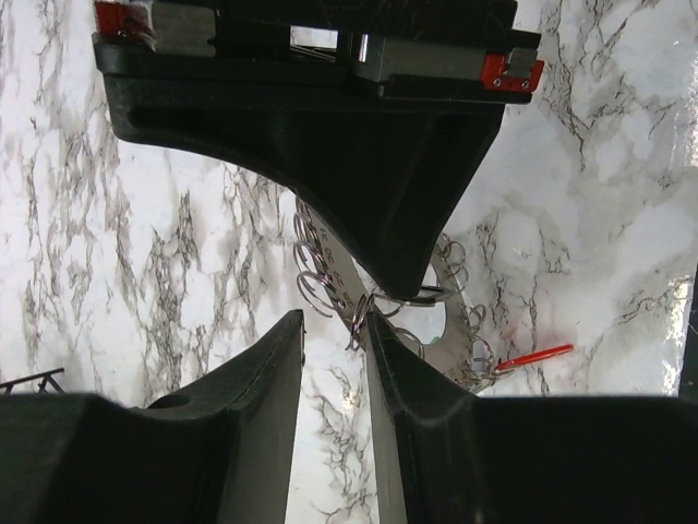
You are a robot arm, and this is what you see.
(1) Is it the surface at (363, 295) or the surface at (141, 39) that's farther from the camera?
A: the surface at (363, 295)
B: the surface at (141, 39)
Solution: A
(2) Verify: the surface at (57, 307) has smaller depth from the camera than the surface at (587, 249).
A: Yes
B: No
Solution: B
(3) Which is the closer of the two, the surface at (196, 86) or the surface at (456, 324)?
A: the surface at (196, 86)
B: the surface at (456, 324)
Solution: A
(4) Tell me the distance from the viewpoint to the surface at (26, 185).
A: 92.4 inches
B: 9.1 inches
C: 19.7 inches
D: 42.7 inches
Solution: C
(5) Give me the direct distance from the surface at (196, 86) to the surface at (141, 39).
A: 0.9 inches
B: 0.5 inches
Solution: B
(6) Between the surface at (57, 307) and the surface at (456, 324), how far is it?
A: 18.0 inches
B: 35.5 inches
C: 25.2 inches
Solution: A
